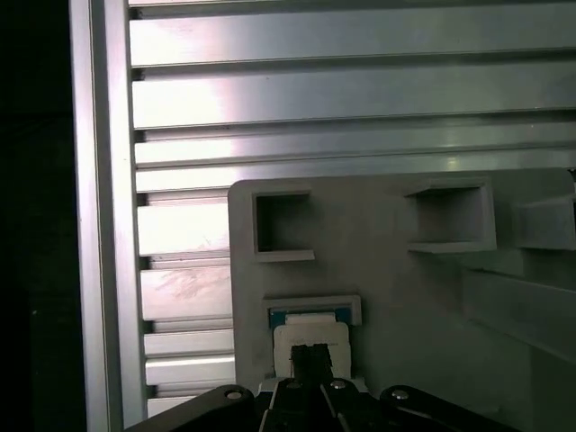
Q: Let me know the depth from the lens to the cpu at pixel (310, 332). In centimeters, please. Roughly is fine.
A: roughly 20 centimeters
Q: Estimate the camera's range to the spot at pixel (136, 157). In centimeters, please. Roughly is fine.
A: roughly 22 centimeters
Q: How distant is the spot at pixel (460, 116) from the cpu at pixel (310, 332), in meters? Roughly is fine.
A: roughly 0.17 meters
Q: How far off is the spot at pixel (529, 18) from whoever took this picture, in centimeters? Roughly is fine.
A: roughly 23 centimeters
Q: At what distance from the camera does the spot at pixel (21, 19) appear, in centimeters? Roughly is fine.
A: roughly 105 centimeters
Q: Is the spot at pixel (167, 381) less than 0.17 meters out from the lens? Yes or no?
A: no
